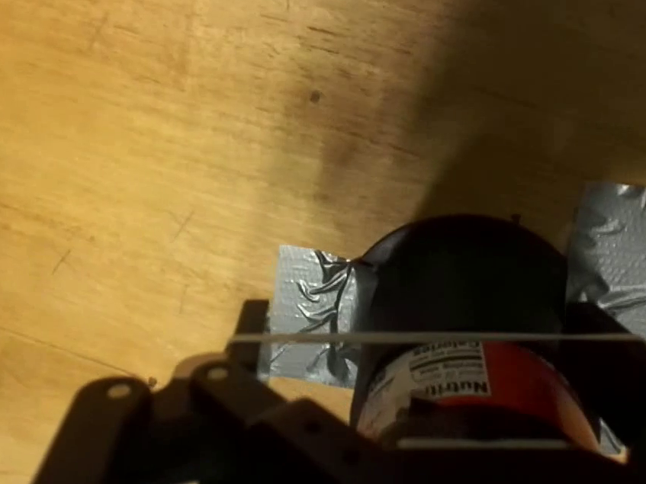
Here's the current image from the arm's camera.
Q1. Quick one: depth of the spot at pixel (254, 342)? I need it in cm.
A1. 13.0

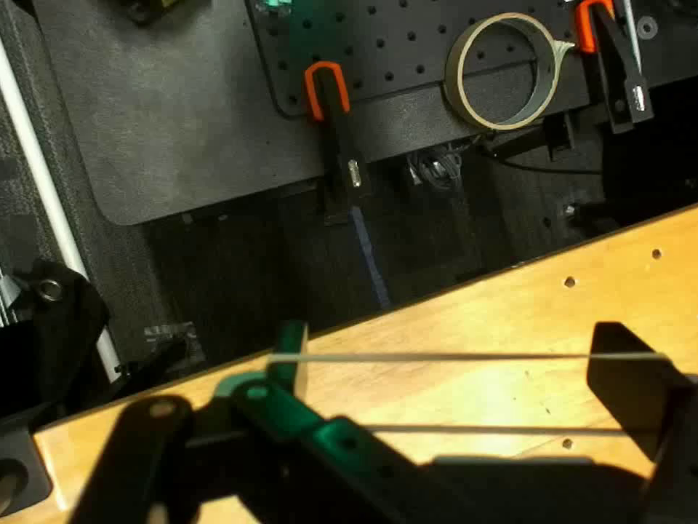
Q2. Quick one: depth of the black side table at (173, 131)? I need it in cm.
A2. 40.2

